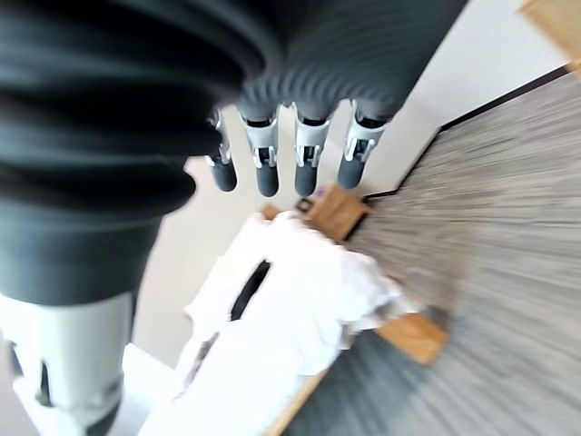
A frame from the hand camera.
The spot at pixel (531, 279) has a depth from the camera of 70.2 cm.
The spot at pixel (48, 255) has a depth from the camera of 6.4 cm.
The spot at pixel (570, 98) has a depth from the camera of 95.3 cm.
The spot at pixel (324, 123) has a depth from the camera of 13.7 cm.
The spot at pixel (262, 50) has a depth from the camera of 6.1 cm.
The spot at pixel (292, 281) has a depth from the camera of 80.2 cm.
